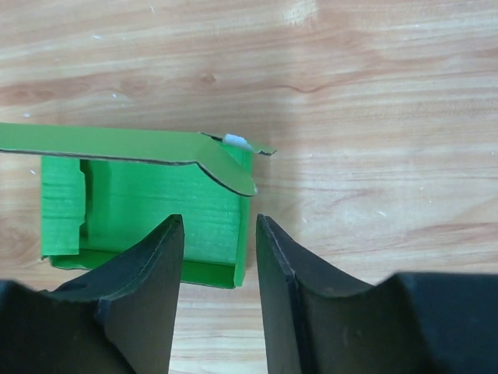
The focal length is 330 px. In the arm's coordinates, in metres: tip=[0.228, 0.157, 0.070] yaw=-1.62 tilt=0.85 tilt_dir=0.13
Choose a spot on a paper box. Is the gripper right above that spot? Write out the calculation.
Paper box: pixel (127, 177)
Spot straight below the gripper: (230, 210)
Offset right in the picture ≈ -0.069 m
Offset up in the picture ≈ 0.021 m
Picture right, in the arm's axes = (cos(yaw), sin(yaw)) = (cos(-1.62), sin(-1.62)) = (-0.049, -0.999)
Picture up, in the arm's axes = (-sin(yaw), cos(yaw)) = (0.999, -0.049)
Move = offset right × picture right + offset up × picture up = -0.069 × (-0.049, -0.999) + 0.021 × (0.999, -0.049) = (0.024, 0.068) m
Target = tip + move = (0.228, 0.157) + (0.024, 0.068) = (0.252, 0.225) m
Length of the move = √(0.024² + 0.068²) = 0.072 m
Lined up (within 0.02 m)? 0.072 ≥ 0.02, so no
